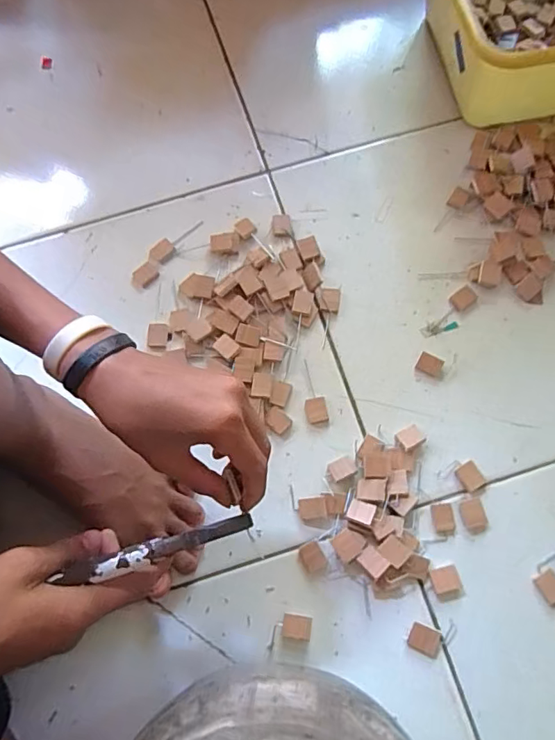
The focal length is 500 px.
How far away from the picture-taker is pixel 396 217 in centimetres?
55.9

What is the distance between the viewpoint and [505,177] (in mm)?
552

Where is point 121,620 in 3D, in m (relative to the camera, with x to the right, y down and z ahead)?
(-0.140, 0.224, 0.447)

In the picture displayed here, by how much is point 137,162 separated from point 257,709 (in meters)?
0.558

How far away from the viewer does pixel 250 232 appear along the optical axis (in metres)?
0.548

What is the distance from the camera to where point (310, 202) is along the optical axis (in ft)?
1.856

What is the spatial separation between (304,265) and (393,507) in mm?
261

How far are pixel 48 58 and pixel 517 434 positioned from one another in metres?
0.717

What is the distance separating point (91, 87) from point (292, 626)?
26.08 inches

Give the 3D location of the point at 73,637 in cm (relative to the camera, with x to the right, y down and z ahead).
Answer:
(-13.1, 17.3, 32.2)

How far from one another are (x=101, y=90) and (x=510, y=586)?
71.6 cm

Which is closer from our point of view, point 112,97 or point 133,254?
point 133,254

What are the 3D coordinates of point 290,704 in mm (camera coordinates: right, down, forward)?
(8, 208, 310)

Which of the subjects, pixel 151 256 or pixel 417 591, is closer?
pixel 417 591

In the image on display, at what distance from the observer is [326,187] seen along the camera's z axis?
570mm

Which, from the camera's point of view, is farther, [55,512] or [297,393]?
[297,393]

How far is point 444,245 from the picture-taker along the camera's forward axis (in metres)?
0.544

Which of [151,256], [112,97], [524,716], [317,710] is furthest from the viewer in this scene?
[112,97]

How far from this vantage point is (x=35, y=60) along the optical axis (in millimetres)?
652

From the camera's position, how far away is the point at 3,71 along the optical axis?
65.4 centimetres

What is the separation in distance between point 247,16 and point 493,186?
42.1 cm

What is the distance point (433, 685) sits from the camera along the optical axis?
0.426 metres

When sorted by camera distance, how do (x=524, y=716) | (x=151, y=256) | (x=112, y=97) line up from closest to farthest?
(x=524, y=716) → (x=151, y=256) → (x=112, y=97)
